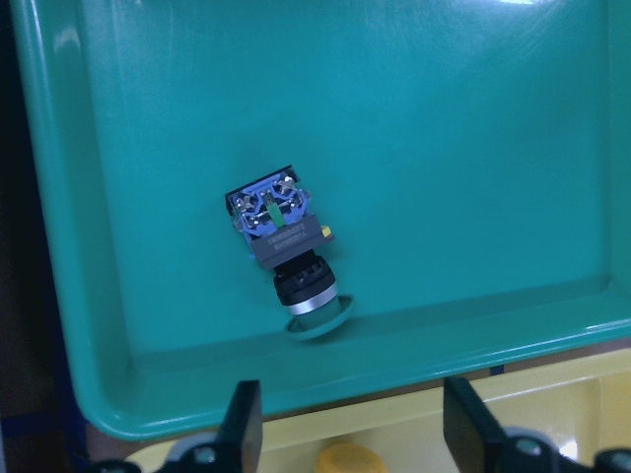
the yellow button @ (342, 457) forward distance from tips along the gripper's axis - 8 cm.
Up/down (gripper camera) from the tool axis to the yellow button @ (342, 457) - Down.
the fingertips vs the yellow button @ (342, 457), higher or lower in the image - Higher.
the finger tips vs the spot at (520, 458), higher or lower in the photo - Higher.
